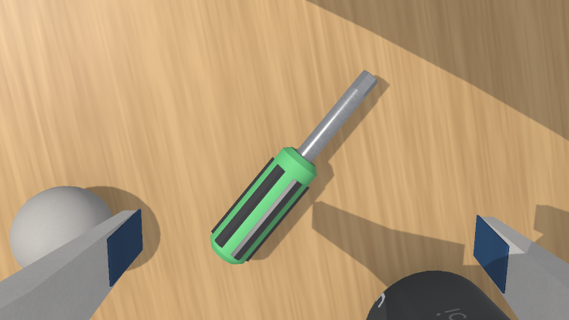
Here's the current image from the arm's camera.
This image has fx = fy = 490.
[request] What's the left/right, up/down, in/out move that gets the jaws onto the point at 357,251 (mm)? Roughly is fine.
[reply] right by 25 mm, down by 51 mm and forward by 103 mm
[request] Compute the distance between the fingertips and the ball. Answer in mm. Roughly is fine.
[reply] 120 mm
[request] By how much should the gripper move forward to bring its tips level with the screwdriver (mm)? Roughly is fine.
[reply] 80 mm
[request] How far must the fingertips go to be at the point at 493,150 (mm)? Roughly is fine.
[reply] 149 mm
